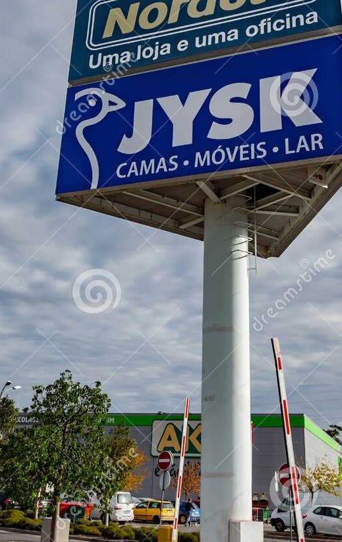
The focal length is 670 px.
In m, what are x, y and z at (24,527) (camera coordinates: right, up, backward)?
(-7.20, -12.55, -34.74)

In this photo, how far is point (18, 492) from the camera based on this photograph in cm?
1730

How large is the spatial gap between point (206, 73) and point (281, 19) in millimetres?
1787

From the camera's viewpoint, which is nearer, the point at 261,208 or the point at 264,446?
the point at 261,208

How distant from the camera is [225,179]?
1287 centimetres

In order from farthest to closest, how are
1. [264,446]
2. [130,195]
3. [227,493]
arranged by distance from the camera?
[264,446] → [130,195] → [227,493]

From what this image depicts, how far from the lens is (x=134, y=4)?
1464 centimetres

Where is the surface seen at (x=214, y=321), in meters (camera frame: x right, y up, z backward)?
(0.80, -0.90, -12.31)

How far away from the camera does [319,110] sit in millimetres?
11692

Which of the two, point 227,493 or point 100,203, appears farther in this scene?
point 100,203

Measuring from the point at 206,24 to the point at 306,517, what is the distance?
27451 millimetres

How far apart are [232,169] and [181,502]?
43.1 meters

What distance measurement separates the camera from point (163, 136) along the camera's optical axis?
13173mm

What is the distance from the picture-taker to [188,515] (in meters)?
41.0

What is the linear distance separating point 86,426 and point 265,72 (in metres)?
10.7

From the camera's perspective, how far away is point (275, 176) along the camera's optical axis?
40.7 feet

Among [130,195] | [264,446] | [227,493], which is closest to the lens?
[227,493]

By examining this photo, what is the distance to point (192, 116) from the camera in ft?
42.6

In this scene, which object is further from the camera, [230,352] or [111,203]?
[111,203]

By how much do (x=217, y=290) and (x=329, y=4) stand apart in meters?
5.85

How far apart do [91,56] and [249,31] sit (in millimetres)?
3783

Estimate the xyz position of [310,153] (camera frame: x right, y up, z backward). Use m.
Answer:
(2.42, 2.06, -11.48)

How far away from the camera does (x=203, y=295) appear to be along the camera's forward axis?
41.7ft
